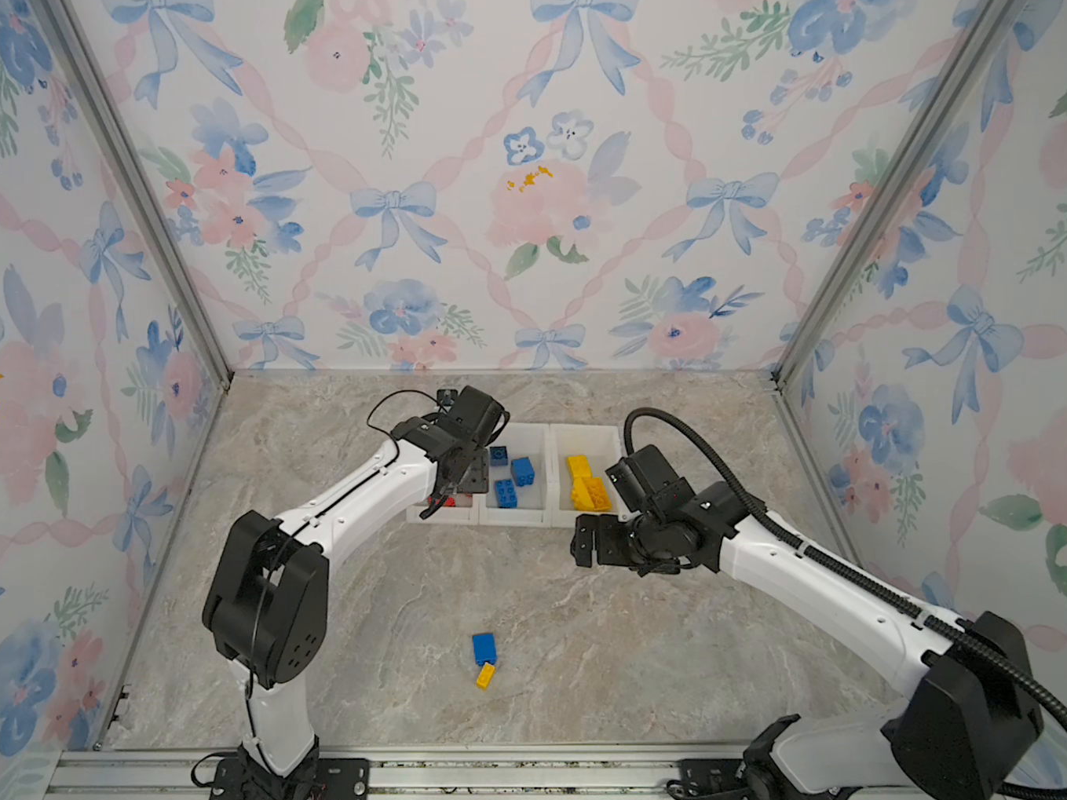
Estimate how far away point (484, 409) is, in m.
0.717
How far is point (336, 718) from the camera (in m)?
0.815
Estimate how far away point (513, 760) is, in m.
0.789
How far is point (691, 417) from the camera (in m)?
1.168
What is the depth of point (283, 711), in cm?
57.1
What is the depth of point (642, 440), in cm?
113.1
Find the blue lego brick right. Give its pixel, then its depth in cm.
(523, 468), 105.2 cm
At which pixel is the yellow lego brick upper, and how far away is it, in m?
(581, 468), 1.060 m
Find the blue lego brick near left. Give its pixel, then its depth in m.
(507, 498), 1.018 m
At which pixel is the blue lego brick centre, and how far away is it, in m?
(486, 648), 0.870 m
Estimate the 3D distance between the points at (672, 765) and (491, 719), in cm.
24.7
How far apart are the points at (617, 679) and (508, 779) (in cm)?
20.6
